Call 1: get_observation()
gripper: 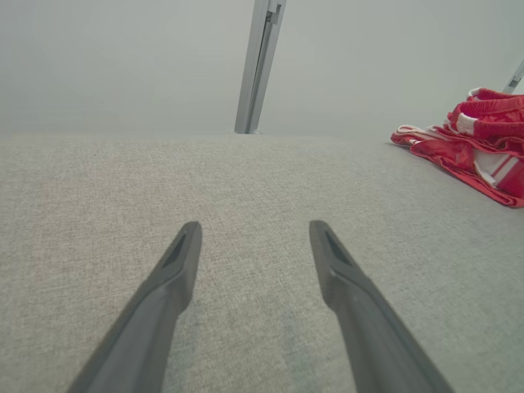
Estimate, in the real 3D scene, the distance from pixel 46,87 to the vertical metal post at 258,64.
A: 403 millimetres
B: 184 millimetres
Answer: A
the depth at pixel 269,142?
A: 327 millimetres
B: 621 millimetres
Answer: A
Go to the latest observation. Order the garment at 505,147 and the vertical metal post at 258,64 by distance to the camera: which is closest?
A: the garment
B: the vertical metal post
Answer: A
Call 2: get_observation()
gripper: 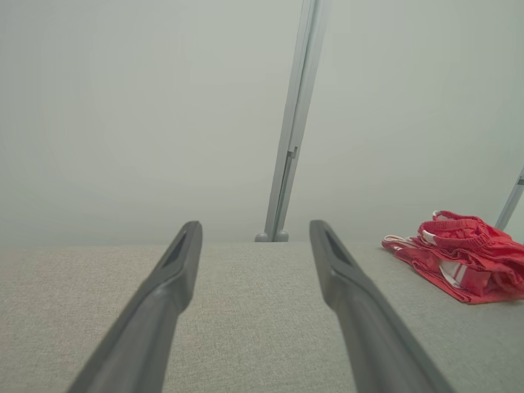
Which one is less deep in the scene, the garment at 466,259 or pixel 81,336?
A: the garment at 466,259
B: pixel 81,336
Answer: B
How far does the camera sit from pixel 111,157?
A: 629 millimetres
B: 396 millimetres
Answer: A
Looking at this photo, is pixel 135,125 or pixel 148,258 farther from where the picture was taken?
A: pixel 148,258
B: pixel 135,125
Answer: B
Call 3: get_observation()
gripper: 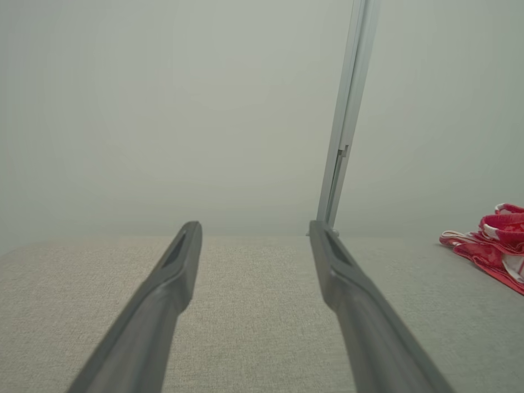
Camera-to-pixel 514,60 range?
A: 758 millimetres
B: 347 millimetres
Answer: A
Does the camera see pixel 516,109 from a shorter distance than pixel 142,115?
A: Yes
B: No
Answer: B
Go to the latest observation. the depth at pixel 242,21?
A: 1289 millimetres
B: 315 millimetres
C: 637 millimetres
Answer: C
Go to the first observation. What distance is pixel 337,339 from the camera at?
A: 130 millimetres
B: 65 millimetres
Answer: A
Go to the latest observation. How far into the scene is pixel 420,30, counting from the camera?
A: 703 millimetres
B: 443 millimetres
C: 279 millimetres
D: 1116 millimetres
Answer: A
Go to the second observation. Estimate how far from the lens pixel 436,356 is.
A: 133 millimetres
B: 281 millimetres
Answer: B
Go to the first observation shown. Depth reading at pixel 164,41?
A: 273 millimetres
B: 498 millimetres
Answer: B
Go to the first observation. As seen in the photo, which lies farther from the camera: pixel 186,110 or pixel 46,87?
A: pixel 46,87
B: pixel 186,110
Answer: B
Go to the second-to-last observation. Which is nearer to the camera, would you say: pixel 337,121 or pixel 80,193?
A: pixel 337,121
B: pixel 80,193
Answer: B
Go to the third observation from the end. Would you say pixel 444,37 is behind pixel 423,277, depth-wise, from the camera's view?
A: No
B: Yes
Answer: B
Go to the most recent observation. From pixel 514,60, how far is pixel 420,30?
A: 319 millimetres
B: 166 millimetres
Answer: A
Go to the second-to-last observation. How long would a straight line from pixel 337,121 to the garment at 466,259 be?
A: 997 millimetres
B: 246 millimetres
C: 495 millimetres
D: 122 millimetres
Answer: C
